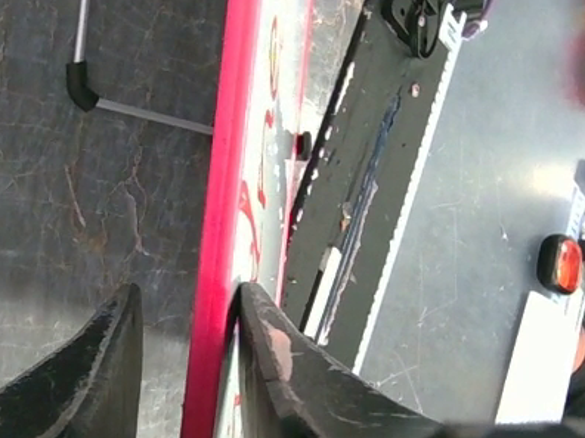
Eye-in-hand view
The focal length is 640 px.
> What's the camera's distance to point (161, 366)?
372 mm
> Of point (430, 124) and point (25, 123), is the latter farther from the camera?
nope
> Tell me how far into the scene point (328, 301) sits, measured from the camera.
488 mm
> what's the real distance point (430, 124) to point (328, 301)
196 mm
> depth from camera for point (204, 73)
382 mm
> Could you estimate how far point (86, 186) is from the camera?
326 mm
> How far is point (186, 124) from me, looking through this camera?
374 mm
